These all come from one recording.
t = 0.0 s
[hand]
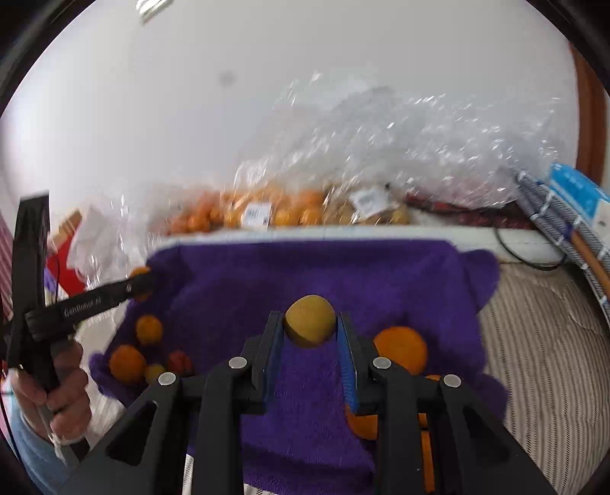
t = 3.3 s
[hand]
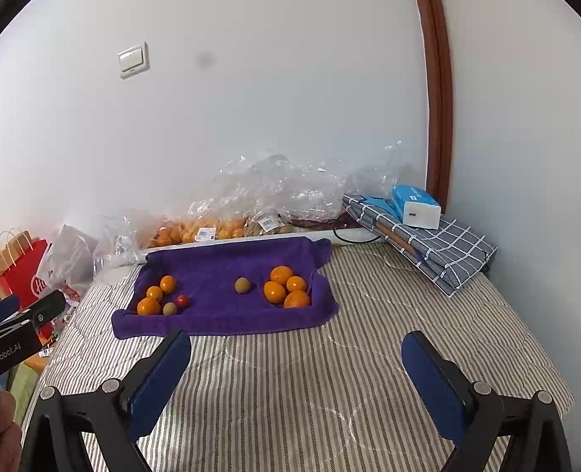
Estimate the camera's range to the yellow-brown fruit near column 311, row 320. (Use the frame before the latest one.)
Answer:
10.9 cm
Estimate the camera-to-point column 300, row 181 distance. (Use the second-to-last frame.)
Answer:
32.5 cm
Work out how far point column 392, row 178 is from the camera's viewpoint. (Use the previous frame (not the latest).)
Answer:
24.9 cm
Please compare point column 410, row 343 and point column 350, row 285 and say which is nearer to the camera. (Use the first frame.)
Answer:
point column 410, row 343
